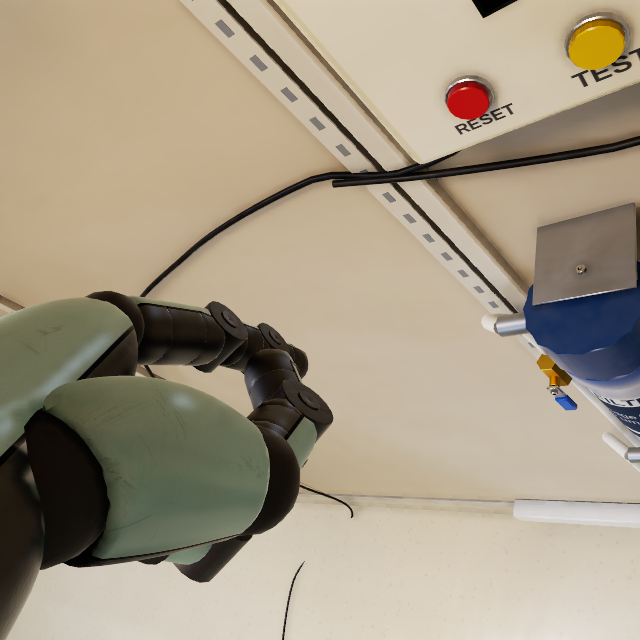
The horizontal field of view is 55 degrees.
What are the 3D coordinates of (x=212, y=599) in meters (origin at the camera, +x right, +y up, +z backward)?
(-0.434, -1.128, -2.469)

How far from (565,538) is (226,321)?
1804mm

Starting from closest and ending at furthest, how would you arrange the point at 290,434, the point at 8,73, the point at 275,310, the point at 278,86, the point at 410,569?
the point at 290,434, the point at 278,86, the point at 8,73, the point at 275,310, the point at 410,569

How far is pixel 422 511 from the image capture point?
6.668 feet

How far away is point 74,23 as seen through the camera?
0.560 meters

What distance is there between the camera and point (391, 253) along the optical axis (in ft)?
2.554

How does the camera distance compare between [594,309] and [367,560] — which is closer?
[594,309]

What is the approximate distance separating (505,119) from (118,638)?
116.95 inches

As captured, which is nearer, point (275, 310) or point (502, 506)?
point (275, 310)

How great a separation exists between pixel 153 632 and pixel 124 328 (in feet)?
9.539

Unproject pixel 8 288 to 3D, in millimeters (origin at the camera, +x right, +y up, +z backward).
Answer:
(-584, 59, -1147)

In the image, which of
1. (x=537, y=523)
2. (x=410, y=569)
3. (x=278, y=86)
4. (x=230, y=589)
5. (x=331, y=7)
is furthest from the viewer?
(x=230, y=589)

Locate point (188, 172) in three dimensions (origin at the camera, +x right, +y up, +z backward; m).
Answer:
(-0.155, 0.173, -0.719)

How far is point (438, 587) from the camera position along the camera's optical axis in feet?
6.139

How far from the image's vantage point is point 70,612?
10.063 feet

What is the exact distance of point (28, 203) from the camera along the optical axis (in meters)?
0.859

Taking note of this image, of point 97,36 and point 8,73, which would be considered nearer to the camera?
point 97,36

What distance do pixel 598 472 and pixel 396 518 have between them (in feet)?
2.866

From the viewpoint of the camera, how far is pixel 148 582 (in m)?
2.781

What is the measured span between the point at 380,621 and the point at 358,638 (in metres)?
0.097

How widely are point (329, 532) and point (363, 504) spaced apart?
0.187 metres

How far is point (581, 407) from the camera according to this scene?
107.3cm

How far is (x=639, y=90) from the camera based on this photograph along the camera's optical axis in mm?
498
